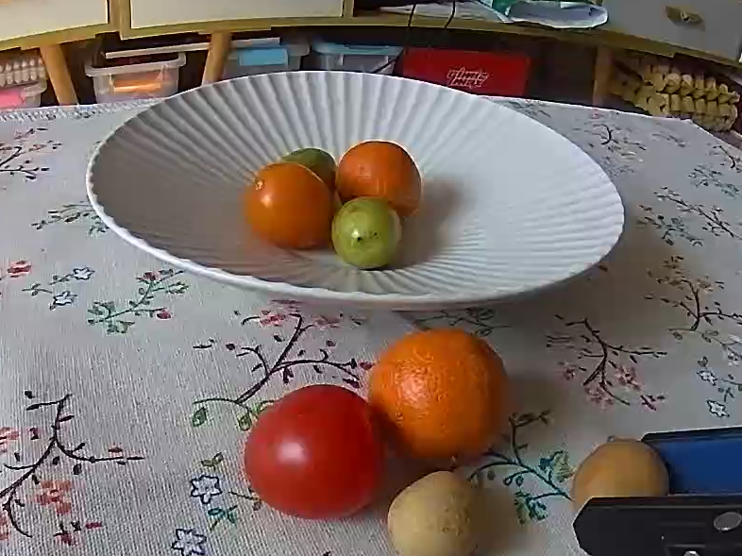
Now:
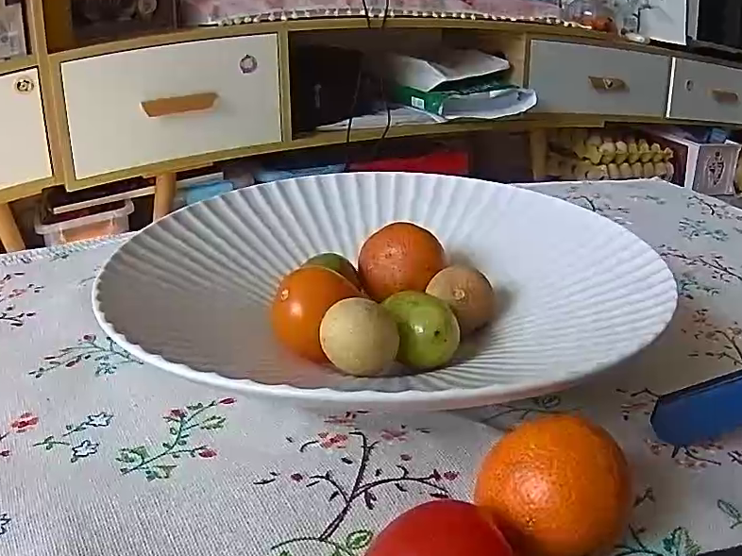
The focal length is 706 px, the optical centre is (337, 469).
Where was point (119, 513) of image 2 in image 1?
[77, 357]
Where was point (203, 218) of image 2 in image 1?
[211, 101]
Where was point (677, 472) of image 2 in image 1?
[581, 401]
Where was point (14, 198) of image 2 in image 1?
[67, 40]
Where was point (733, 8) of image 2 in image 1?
out of view
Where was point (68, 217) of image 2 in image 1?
[119, 63]
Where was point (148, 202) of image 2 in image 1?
[200, 57]
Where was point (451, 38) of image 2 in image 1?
out of view
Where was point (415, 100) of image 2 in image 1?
out of view
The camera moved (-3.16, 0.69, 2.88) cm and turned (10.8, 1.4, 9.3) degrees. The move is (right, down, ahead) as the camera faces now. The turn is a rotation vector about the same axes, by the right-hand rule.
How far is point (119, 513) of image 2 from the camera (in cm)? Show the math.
In image 1: (77, 357)
Lens distortion: too large to triangulate
Depth ~ 19.1 cm
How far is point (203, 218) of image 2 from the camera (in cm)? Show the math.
In image 1: (211, 101)
Lens distortion: too large to triangulate
Depth ~ 29.4 cm
